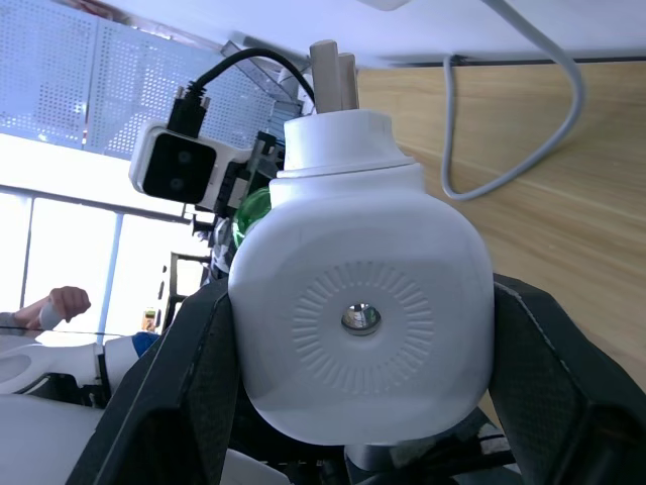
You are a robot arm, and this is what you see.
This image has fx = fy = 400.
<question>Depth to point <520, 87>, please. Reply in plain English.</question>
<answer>I'd say 35.9 centimetres.</answer>
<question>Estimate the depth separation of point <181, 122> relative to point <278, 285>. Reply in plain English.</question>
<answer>by 16.1 centimetres</answer>
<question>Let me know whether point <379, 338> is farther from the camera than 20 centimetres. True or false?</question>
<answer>False</answer>
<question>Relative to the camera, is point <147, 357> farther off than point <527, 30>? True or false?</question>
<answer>False</answer>
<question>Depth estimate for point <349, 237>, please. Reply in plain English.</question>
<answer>7.9 centimetres from the camera.</answer>
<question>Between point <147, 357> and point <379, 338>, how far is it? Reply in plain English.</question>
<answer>Approximately 4.6 centimetres.</answer>
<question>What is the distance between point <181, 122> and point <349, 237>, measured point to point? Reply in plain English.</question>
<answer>About 20.1 centimetres apart.</answer>
